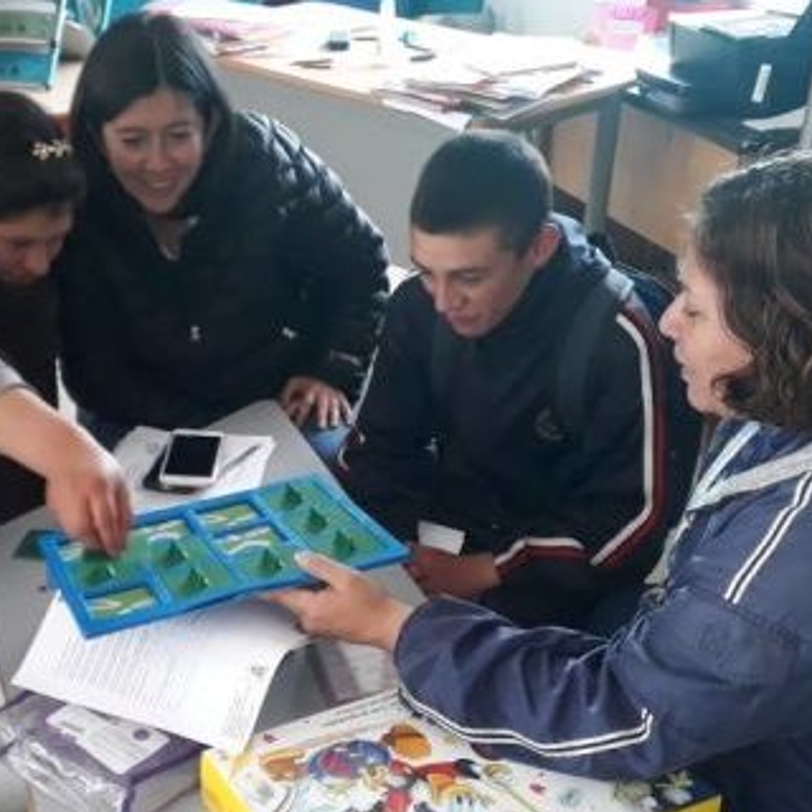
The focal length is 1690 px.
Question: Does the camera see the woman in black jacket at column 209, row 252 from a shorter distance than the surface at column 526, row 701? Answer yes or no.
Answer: No

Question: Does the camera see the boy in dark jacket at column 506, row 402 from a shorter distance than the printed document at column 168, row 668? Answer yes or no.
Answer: No

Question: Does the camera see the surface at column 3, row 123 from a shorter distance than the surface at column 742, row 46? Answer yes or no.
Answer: Yes

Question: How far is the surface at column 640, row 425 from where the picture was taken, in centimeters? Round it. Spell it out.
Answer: Two hundred twenty-one centimetres

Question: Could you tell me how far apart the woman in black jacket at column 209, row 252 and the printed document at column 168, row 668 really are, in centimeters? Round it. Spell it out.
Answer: One hundred two centimetres

